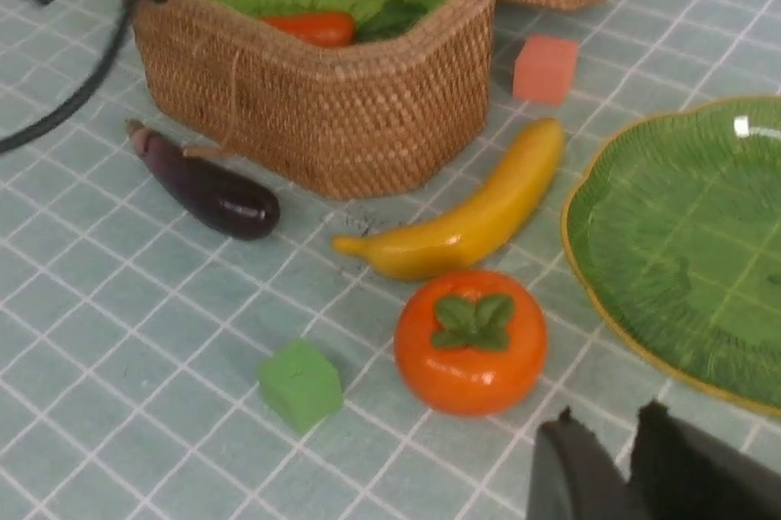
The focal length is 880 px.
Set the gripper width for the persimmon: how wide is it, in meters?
Around 0.08 metres
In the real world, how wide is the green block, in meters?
Around 0.05 metres
